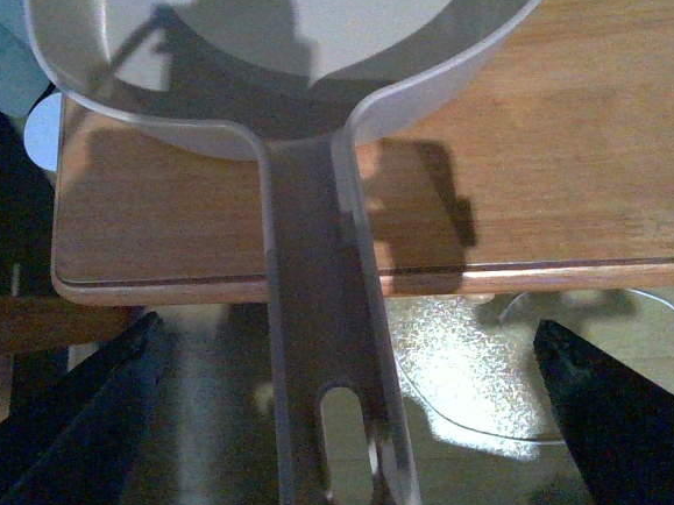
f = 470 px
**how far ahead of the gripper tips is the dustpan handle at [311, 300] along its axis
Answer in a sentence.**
Depth-wise, along the approach, the dustpan handle at [311, 300] lies in front of the fingers by 0.025 m.

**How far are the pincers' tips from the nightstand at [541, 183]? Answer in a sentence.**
The straight-line distance between the gripper tips and the nightstand at [541, 183] is 0.140 m.

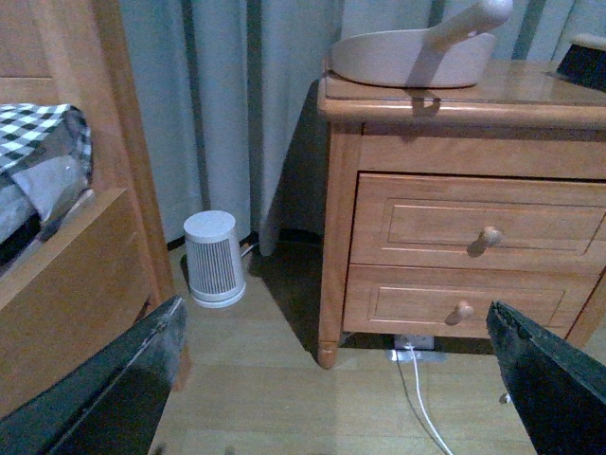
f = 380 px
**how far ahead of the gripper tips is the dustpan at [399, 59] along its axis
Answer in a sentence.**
Depth-wise, along the approach, the dustpan at [399, 59] lies in front of the fingers by 0.416 m.

